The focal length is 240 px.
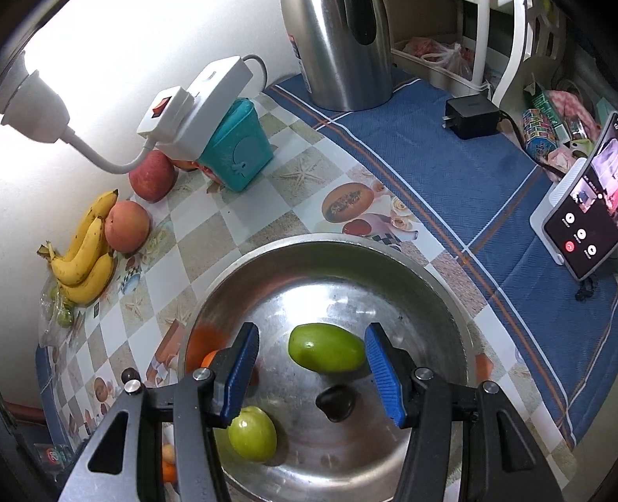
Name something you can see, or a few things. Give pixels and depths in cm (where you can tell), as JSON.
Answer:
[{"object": "teal box", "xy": [240, 150], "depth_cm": 22.8}, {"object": "round green fruit", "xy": [252, 432], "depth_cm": 13.9}, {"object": "charger", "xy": [474, 116], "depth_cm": 19.7}, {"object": "stand", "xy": [541, 218]}, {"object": "steel kettle", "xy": [342, 48]}, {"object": "dark fruit", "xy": [336, 401], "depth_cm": 14.6}]

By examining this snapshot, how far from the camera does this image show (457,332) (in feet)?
0.44

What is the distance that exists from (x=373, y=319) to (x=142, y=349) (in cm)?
26.5

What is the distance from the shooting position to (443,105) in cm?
25.5

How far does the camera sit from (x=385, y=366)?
0.08m

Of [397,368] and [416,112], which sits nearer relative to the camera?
[397,368]

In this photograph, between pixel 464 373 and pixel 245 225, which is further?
pixel 245 225

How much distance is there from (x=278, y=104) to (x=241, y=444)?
42.1 cm

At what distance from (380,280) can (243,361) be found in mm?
125

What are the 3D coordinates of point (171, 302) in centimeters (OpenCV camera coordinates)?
(-15.5, 5.5, 23.5)

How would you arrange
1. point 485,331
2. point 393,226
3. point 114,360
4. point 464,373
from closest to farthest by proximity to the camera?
point 464,373, point 485,331, point 393,226, point 114,360

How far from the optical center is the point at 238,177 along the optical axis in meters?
0.25

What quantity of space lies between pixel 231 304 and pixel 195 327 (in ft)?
0.13

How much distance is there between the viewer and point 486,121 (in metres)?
0.20

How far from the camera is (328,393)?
0.15 m

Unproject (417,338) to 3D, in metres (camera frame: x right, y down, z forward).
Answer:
(0.085, 0.067, 0.165)

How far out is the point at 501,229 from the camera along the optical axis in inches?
7.05

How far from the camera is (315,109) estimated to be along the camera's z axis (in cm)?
30.1
